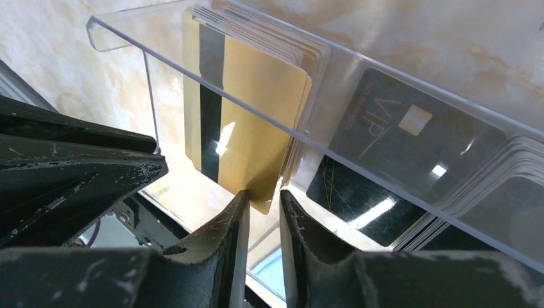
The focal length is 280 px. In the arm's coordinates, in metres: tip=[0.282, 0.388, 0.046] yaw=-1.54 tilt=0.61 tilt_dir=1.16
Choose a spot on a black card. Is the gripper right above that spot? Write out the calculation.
Black card: at (407, 136)
Spot straight below the gripper: (289, 167)
Error right in the picture ≈ 0.056 m
Error up in the picture ≈ 0.044 m
Picture right, in the arm's axes = (cos(yaw), sin(yaw)) = (cos(-1.54), sin(-1.54)) = (0.031, -1.000)
Picture up, in the arm's axes = (-sin(yaw), cos(yaw)) = (1.000, 0.031)
Move = error right × picture right + error up × picture up = 0.056 × (0.031, -1.000) + 0.044 × (1.000, 0.031) = (0.046, -0.055) m
Target = tip + move = (0.282, 0.388) + (0.046, -0.055) = (0.328, 0.333) m
Distance to move = √(0.046² + (-0.055)²) = 0.072 m
Lined up (within 0.02 m)? 0.072 ≥ 0.02, so no
